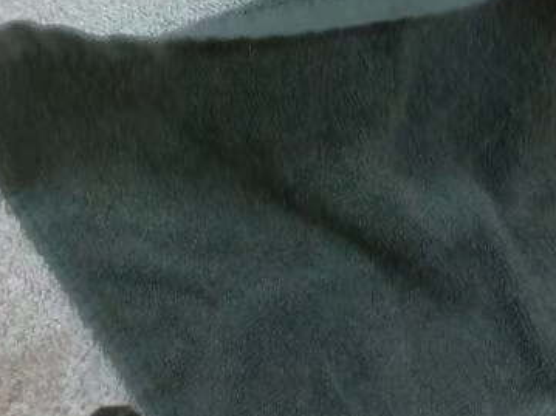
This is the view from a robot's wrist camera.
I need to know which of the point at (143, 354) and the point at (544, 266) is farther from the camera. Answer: The point at (544, 266) lies farther out.
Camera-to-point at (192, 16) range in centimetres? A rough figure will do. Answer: 34 cm.
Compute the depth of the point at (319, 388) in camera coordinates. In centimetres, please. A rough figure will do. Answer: Close to 33 cm.
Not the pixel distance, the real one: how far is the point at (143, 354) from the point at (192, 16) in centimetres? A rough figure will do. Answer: Approximately 12 cm.
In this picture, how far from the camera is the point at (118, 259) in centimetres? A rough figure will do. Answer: The point at (118, 259) sits about 32 cm away.
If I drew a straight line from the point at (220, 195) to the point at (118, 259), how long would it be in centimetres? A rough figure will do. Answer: Around 4 cm.
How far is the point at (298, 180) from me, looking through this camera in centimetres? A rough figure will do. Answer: That's 34 cm.
